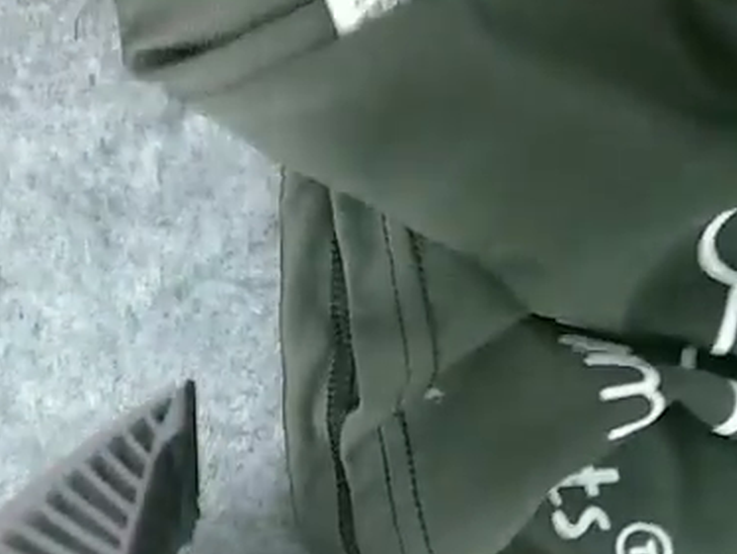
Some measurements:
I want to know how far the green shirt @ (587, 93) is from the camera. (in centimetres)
17.5 cm.

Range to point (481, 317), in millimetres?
192 mm.

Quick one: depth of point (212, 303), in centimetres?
19.7 cm.

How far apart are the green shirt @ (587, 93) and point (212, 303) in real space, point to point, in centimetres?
8.9 cm.

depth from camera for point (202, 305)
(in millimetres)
197 mm.

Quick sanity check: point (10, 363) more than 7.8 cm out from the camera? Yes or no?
Yes.

